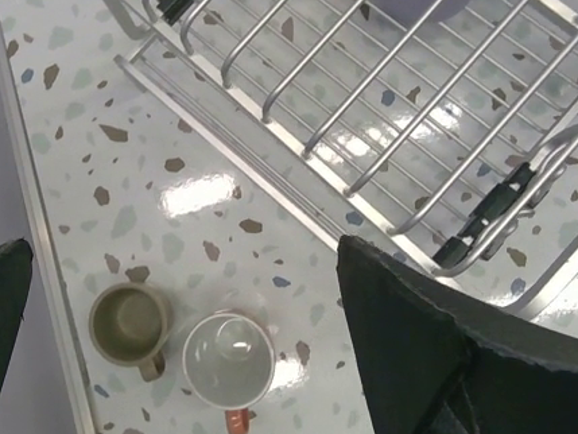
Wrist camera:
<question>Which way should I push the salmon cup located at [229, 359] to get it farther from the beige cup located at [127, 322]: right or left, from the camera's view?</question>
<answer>right</answer>
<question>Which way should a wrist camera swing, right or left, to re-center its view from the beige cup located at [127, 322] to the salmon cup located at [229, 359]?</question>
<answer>right</answer>
